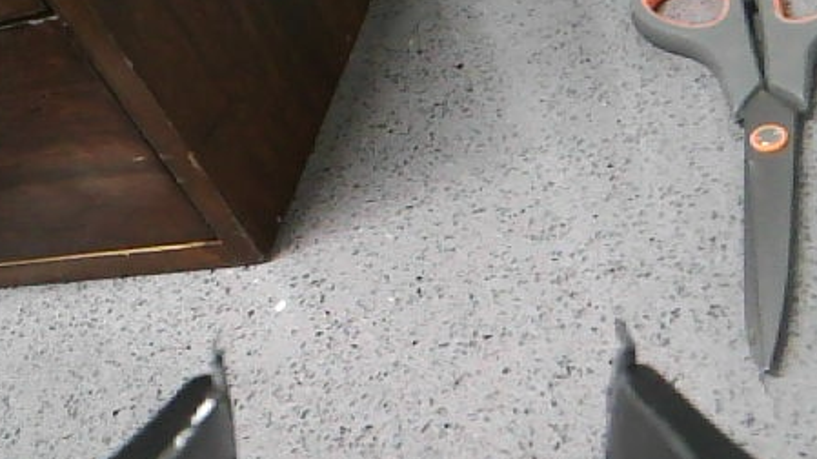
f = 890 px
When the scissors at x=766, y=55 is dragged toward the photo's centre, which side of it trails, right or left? right
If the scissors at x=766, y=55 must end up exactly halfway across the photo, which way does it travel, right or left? left
